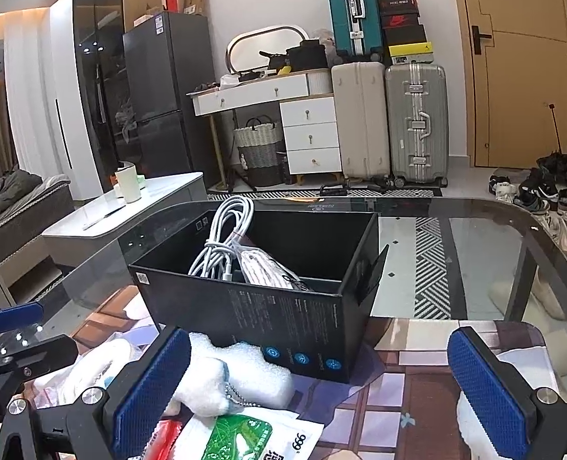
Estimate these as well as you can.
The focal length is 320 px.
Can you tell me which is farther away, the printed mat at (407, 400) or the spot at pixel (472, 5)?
spot at pixel (472, 5)
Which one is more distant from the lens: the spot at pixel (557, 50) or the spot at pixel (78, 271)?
spot at pixel (557, 50)
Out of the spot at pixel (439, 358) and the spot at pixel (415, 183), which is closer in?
spot at pixel (439, 358)
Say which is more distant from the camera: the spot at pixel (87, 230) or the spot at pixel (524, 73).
spot at pixel (524, 73)
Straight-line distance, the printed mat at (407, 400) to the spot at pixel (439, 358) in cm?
4.3
